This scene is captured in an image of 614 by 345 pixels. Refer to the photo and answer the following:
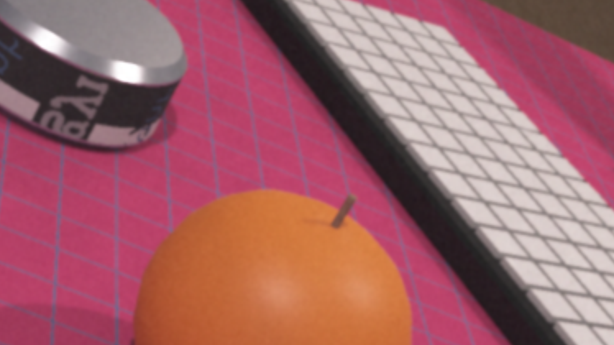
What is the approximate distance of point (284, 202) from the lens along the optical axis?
0.443m

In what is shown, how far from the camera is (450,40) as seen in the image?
83.1 cm

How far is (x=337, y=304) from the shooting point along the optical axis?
1.385ft

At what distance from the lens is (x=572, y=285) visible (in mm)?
642

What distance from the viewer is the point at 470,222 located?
64.8 cm

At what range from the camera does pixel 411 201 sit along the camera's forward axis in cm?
66.2

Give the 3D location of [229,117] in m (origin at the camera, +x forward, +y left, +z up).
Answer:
(0.656, 0.031, 0.022)

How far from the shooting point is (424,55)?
790 mm

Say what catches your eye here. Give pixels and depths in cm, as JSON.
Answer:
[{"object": "can", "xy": [63, 48], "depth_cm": 54.7}, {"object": "keyboard", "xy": [578, 293], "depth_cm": 63.9}]

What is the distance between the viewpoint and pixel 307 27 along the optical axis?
0.748 m
